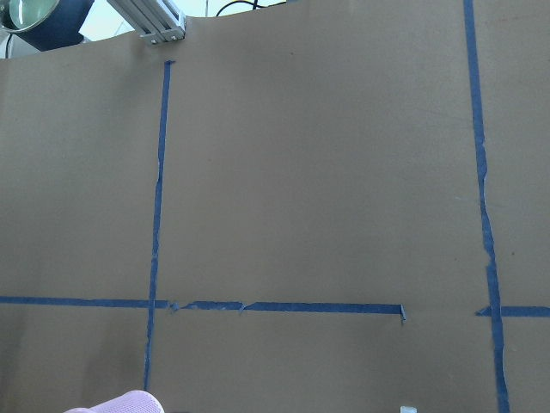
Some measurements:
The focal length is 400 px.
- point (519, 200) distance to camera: 41.3 centimetres.
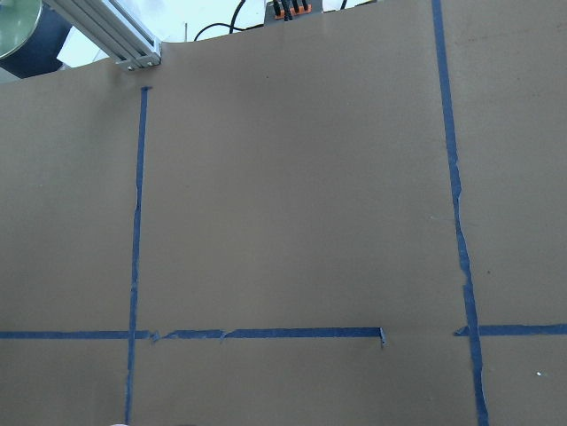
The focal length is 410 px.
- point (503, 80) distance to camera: 45.5 centimetres.
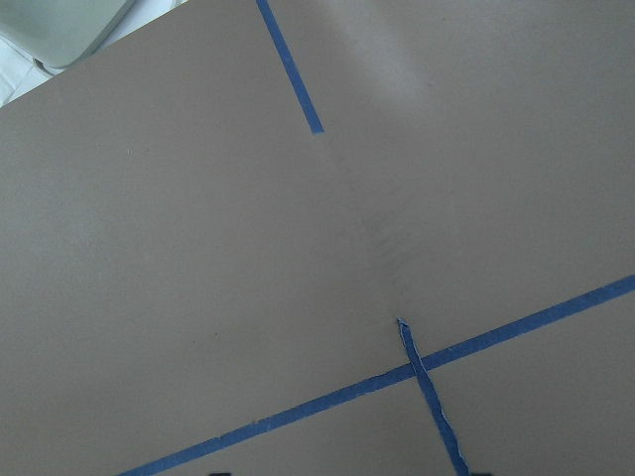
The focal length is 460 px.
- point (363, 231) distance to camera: 37.2 centimetres.
